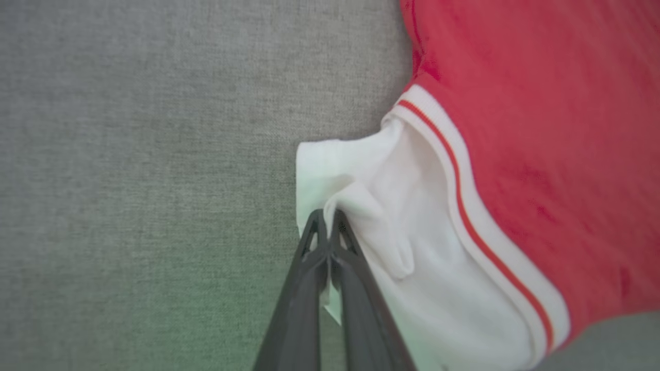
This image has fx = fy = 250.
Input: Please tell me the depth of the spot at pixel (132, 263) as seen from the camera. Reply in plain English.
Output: The depth of the spot at pixel (132, 263) is 3.8 in.
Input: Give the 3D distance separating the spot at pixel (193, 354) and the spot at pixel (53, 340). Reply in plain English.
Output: Measured point to point, the spot at pixel (193, 354) and the spot at pixel (53, 340) are 2.1 in apart.
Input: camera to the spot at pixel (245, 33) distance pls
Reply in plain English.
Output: The spot at pixel (245, 33) lies at roughly 4.4 in from the camera.
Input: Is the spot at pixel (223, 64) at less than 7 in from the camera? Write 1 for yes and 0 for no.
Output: 1
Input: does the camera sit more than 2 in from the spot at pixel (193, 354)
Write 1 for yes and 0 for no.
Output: 1
